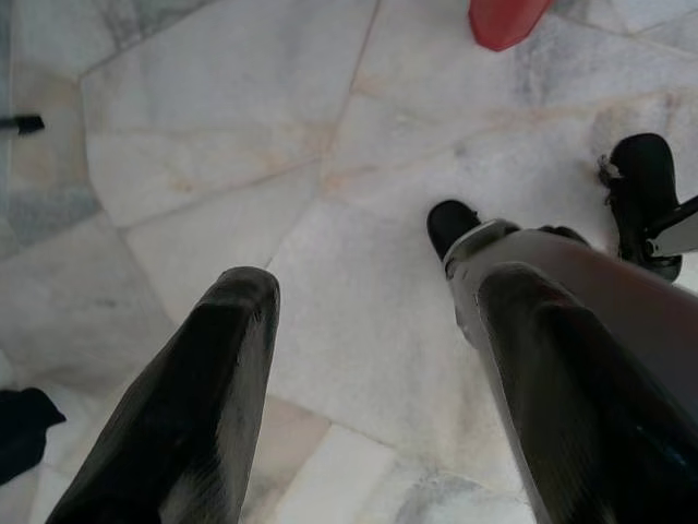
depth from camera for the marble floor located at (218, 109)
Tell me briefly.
It's roughly 24.6 inches from the lens.
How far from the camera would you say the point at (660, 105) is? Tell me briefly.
The depth is 22.2 inches.
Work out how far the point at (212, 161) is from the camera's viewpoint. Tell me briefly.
The camera is 25.0 inches from the point at (212, 161).
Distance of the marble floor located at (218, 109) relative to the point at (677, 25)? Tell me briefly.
Straight line: 23.7 inches.
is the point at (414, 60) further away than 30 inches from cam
no
